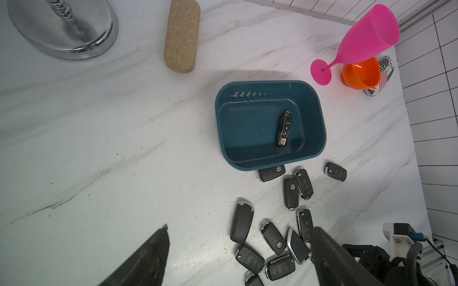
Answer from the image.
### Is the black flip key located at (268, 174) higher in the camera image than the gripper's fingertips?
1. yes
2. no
1. yes

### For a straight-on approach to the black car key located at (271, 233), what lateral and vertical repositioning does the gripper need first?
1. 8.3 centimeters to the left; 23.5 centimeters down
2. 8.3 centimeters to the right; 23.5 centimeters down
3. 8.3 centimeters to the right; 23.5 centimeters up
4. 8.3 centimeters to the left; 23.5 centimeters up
2. 8.3 centimeters to the right; 23.5 centimeters down

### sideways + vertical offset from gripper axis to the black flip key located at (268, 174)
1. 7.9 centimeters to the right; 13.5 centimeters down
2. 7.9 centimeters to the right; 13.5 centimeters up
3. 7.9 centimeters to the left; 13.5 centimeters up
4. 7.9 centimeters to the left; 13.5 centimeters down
1. 7.9 centimeters to the right; 13.5 centimeters down

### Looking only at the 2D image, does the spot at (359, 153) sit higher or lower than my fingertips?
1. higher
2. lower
1. higher

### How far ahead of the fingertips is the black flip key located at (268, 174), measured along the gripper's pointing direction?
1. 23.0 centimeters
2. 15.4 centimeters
1. 23.0 centimeters

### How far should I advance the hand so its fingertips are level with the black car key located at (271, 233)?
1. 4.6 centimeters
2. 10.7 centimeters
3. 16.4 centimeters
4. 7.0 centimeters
3. 16.4 centimeters

